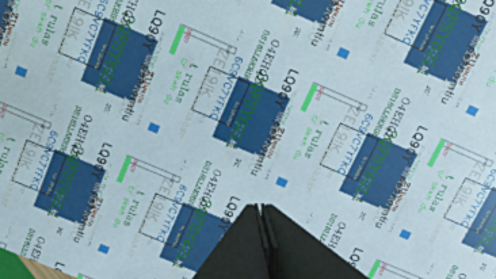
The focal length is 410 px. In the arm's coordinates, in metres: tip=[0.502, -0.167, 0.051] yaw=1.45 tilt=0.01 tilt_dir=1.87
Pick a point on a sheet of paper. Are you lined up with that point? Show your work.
Sheet of paper: pixel (274, 46)
Where the gripper would land: (244, 176)
Gap right in the image: about 0.011 m
Gap up in the image: about 0.050 m
Image right, in the arm's axes = (cos(yaw), sin(yaw)) = (cos(1.45), sin(1.45)) = (0.121, 0.993)
Image up, in the arm's axes = (-sin(yaw), cos(yaw)) = (-0.993, 0.121)
Move = gap right * image right + gap up * image up = 0.011 * (0.121, 0.993) + 0.050 * (-0.993, 0.121) = (-0.048, 0.017) m
Target = tip + move = (0.502, -0.167) + (-0.048, 0.017) = (0.454, -0.150) m
Distance to move = sqrt((-0.048)^2 + 0.017^2) = 0.051 m
Lined up (within 0.02 m)? 0.051 >= 0.02, so no
